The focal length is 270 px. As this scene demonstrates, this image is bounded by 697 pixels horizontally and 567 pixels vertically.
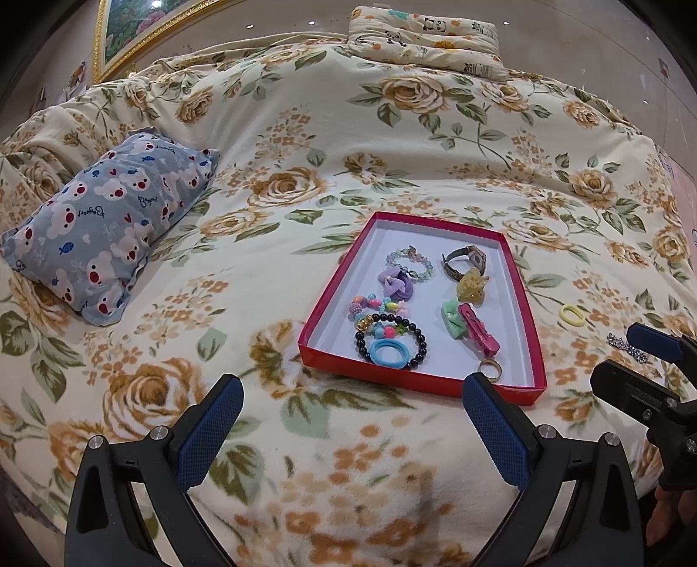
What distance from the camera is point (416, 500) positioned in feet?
0.41

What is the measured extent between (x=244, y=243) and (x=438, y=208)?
374mm

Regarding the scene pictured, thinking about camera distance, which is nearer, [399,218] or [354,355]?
[354,355]

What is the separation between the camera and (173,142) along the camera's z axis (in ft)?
1.78

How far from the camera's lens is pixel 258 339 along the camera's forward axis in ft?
0.89

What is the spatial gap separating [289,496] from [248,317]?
21.7 centimetres

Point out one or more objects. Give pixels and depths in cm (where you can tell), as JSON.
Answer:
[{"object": "panda-print pillow", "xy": [424, 34]}, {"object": "red tray", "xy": [330, 291], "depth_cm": 27.6}, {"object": "blue bear-print pillow", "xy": [109, 217]}, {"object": "yellow ring", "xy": [571, 314]}, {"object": "watch", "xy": [464, 260], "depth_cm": 35.5}, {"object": "blue ring", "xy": [387, 351]}]

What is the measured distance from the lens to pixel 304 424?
18.6 cm

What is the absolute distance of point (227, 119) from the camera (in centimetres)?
55.1

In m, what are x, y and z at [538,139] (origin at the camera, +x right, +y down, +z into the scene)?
(0.503, -0.431, 0.504)

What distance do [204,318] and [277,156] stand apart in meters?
0.45

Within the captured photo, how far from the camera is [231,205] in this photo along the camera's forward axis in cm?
56.7

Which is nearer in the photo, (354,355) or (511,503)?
(511,503)

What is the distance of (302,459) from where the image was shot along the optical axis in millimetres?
158

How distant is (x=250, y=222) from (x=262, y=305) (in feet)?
0.92

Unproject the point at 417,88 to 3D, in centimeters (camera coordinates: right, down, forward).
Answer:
(15.9, -51.6, 49.8)

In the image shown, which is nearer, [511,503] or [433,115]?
[511,503]

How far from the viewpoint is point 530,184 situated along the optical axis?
55.4cm
